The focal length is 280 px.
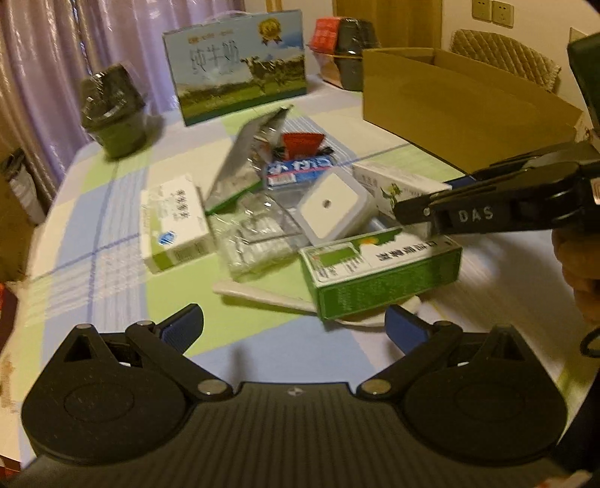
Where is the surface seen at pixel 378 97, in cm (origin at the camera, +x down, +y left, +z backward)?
(-22.4, -13.2, -38.9)

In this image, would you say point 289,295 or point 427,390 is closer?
point 427,390

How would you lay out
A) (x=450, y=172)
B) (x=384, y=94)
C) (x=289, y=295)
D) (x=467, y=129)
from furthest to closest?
(x=384, y=94) → (x=450, y=172) → (x=467, y=129) → (x=289, y=295)

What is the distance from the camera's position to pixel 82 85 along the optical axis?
0.324 m

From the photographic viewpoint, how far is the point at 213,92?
1.546ft

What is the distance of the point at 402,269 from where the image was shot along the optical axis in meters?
0.175

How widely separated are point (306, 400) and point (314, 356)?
0.442ft

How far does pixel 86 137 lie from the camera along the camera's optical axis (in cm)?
108.5

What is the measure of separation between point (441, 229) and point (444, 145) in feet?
0.833

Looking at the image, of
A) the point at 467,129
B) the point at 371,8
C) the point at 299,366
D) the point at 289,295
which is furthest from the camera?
the point at 371,8

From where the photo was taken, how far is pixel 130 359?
8.2 centimetres

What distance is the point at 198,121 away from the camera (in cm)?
49.7

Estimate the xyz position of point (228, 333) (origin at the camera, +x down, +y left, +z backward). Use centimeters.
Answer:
(7.2, 5.1, -20.1)

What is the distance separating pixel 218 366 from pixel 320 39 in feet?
2.168

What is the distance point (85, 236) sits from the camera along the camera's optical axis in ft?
0.978

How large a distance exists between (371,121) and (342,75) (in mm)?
202

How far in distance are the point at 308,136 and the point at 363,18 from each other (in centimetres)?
65.6

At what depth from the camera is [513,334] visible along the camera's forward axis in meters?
0.070

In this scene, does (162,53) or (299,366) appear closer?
(299,366)

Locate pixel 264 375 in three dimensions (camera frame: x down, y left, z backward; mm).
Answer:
(93, 21, -175)

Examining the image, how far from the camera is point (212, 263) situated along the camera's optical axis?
0.832ft

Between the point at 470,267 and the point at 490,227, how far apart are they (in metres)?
0.127

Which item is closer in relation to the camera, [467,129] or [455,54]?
[467,129]
